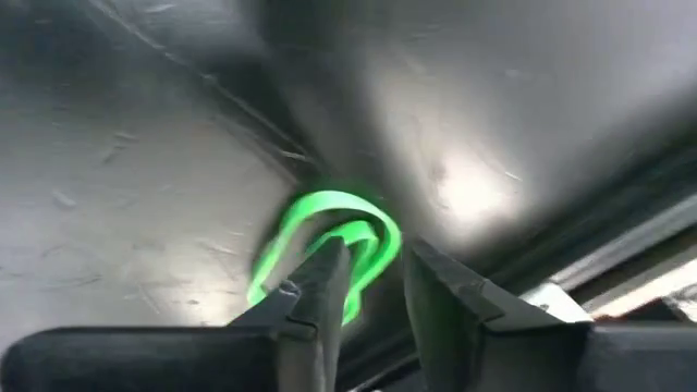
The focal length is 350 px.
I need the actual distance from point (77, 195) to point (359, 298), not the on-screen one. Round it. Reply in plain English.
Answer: Approximately 10 cm.
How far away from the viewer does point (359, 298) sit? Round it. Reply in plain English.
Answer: Roughly 15 cm from the viewpoint.
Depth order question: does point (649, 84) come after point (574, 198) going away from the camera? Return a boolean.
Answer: false
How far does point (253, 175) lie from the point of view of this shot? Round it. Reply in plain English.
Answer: It's about 10 cm away.
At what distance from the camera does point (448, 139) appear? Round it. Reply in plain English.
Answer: About 10 cm.
